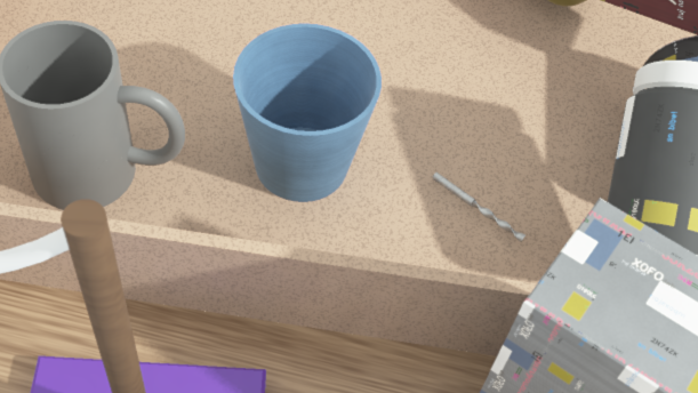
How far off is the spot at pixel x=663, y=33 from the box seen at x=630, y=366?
approximately 415 millimeters
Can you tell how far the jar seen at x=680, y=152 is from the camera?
approximately 521 millimeters
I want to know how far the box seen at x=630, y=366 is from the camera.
approximately 385 millimeters
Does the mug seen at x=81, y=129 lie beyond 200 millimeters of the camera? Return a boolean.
true
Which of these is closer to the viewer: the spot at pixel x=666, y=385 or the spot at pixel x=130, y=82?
the spot at pixel x=666, y=385
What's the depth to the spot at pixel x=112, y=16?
approximately 697 millimeters
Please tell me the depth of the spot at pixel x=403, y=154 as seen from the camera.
approximately 647 millimeters
